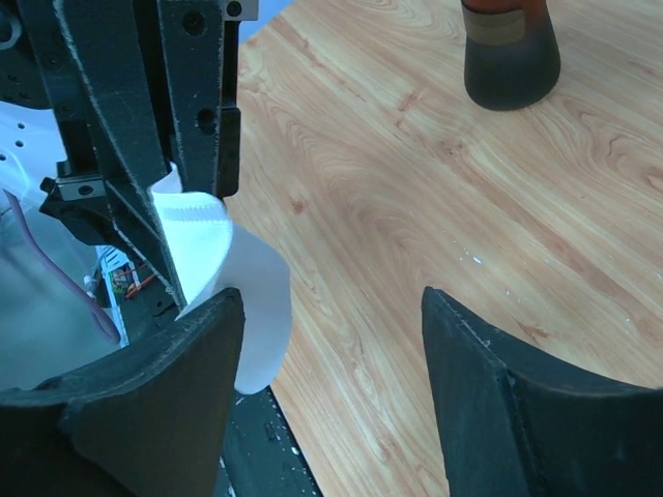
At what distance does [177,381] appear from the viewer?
8.9cm

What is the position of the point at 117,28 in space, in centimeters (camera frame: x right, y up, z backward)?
(-6.7, 6.9, -13.8)

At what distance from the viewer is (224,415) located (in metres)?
0.124

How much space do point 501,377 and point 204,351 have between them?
6.6cm

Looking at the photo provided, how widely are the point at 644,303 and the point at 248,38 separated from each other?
2.043 feet

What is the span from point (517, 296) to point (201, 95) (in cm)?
28.9

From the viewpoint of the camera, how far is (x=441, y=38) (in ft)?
1.687

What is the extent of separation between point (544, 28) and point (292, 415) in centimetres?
39.5

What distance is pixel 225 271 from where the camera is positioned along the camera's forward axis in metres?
0.160

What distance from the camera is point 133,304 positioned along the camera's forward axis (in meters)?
0.504

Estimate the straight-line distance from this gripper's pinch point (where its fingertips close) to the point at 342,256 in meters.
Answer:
0.283

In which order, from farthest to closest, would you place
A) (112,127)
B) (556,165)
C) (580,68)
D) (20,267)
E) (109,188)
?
(20,267)
(580,68)
(556,165)
(109,188)
(112,127)

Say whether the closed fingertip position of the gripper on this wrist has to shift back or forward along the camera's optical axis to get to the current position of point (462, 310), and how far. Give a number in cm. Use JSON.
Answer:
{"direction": "back", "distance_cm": 3.1}

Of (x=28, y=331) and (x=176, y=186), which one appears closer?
(x=176, y=186)

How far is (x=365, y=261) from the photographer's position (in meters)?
0.419

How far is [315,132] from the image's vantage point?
52.7cm

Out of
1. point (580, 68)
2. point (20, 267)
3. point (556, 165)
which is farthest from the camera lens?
point (20, 267)

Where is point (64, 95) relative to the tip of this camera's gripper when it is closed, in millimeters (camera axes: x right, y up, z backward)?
(-91, 72, -9)

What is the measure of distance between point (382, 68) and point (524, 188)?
0.242 metres

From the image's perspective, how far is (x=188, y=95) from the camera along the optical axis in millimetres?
154

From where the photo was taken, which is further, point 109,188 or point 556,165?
point 556,165

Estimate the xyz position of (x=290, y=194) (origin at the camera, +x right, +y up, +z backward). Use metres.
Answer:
(-0.045, 0.061, -0.496)

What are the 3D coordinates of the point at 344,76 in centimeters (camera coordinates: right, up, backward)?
(1.6, 21.5, -55.1)

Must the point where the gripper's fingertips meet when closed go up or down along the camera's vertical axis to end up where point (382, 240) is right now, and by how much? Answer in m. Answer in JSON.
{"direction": "up", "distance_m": 0.025}

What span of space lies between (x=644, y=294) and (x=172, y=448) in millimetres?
344

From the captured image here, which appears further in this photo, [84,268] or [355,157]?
[84,268]

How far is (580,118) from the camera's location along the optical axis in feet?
1.308
